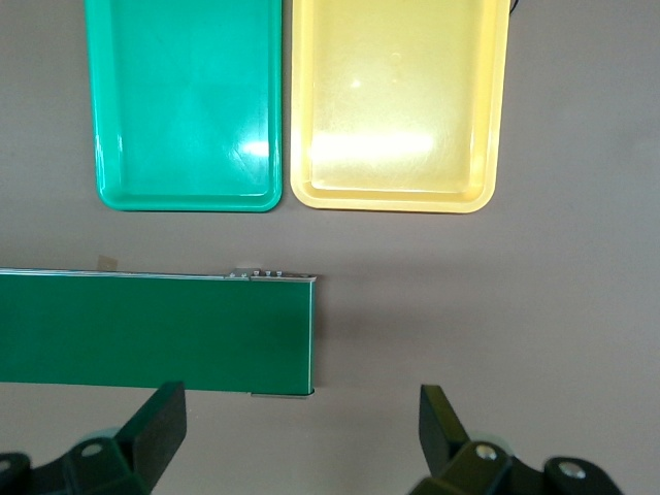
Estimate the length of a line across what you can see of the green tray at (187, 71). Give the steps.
True span ≈ 25.2 cm
Edges: (92, 105), (281, 105)
Span in pixels = 281 − 92 = 189 px
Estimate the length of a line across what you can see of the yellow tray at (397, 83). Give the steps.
True span ≈ 26.4 cm
Edges: (292, 104), (501, 106)
Span in pixels = √((501 − 292)² + (106 − 104)²) = 209 px
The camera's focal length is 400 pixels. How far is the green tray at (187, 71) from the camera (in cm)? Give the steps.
Depth = focal length × true span / span in pixels = 400 × 25.2 / 189 = 53.3 cm
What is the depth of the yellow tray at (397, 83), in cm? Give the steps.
Depth = focal length × true span / span in pixels = 400 × 26.4 / 209 = 50.5 cm
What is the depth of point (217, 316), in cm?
50.5
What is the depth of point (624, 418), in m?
0.572
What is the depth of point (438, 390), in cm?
13.8
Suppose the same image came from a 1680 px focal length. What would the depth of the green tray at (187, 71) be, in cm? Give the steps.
Depth = focal length × true span / span in pixels = 1680 × 25.2 / 189 = 224.0 cm
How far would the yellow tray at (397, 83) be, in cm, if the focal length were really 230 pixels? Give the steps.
Depth = focal length × true span / span in pixels = 230 × 26.4 / 209 = 29.1 cm
